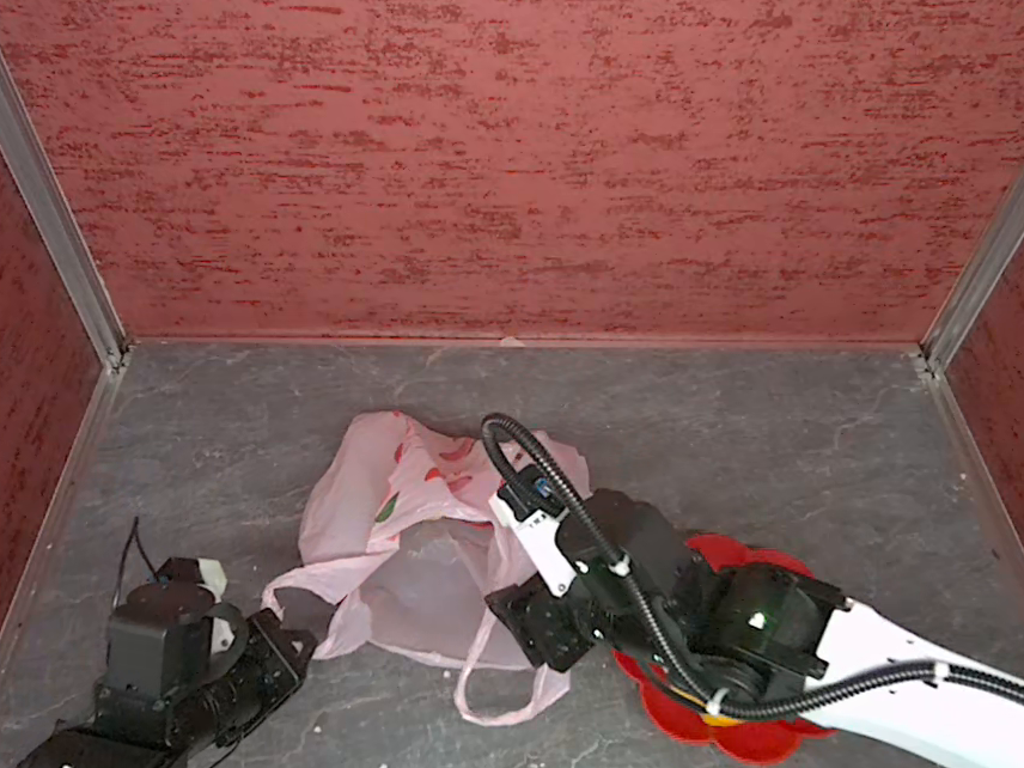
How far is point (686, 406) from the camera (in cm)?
118.2
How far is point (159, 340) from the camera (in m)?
1.252
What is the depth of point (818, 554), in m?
1.029
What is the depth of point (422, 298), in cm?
121.1
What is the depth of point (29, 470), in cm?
106.8
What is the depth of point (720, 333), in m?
1.270
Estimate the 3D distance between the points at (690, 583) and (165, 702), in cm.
34.3
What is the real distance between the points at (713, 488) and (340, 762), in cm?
55.3
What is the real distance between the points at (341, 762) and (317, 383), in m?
0.521
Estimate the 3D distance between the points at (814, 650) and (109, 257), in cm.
103.1
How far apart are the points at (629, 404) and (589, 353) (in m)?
0.106
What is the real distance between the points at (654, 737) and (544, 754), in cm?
11.4
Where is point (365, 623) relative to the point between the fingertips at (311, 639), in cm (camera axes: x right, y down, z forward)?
4.1, -0.3, 4.6
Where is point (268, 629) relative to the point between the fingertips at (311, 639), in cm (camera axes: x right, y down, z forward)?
-1.3, -3.2, -10.0
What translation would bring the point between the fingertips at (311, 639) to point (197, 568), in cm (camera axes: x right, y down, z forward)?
-8.4, -7.1, -5.2
